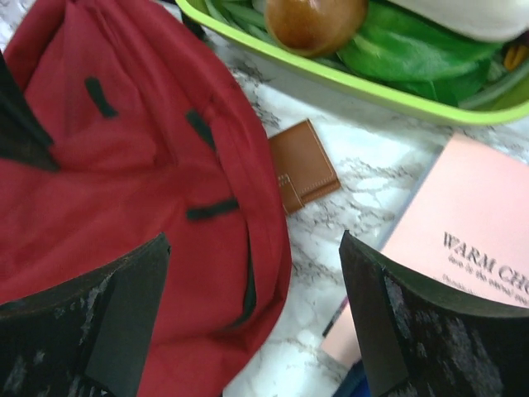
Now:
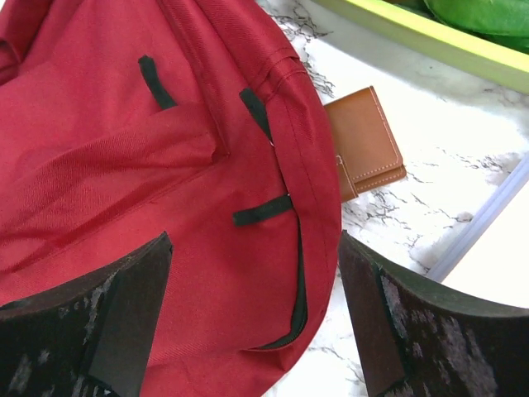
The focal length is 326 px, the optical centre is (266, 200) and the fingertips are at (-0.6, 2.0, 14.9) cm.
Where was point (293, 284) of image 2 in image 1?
[244, 271]
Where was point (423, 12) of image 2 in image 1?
[338, 63]
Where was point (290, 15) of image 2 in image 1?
[241, 66]
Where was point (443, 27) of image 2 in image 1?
[352, 75]
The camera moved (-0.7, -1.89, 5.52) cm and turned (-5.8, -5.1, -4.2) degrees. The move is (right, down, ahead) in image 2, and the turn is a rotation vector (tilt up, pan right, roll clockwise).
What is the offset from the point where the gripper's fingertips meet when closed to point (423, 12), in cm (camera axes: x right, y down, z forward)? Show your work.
Match in image 1: (338, 63)
Lens distortion: small, but there's too little parallax to triangulate reliably
Depth by eye ~ 22.9 cm
Right of the camera ~ 11.2 cm
Down from the camera ~ -13.4 cm
From the fingertips = (right, down, depth) - fingertips = (11.2, -13.4, 22.9) - (-0.6, 2.0, 14.9) = (11.8, -15.4, 8.0) cm
Between the fingers? no
